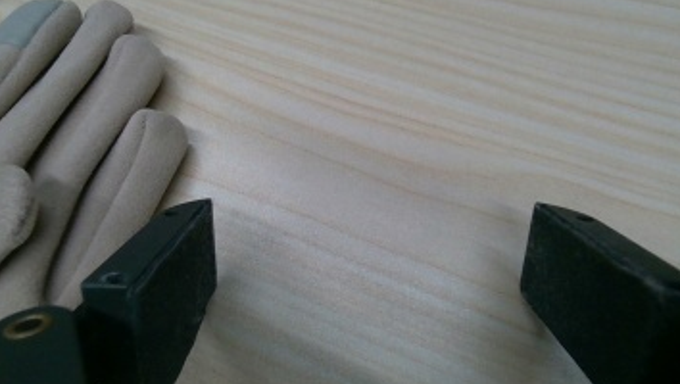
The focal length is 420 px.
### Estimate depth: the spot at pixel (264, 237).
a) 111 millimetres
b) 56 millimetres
a

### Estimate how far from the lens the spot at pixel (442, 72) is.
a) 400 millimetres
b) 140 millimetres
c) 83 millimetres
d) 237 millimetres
b

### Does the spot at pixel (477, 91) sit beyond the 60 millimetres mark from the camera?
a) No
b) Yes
b

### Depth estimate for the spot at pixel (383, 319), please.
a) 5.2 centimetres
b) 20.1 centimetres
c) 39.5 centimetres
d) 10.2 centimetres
d

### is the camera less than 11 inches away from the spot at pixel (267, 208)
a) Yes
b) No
a

